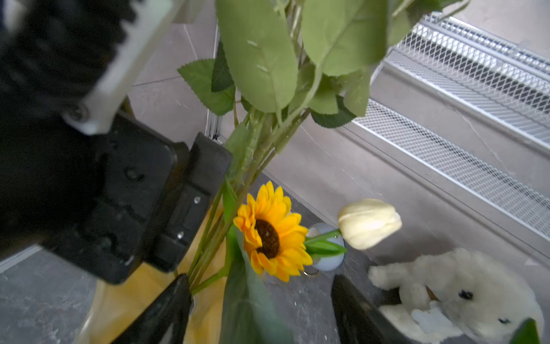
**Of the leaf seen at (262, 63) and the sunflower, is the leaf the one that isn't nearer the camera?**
no

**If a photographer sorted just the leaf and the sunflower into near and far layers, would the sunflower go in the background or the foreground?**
the background

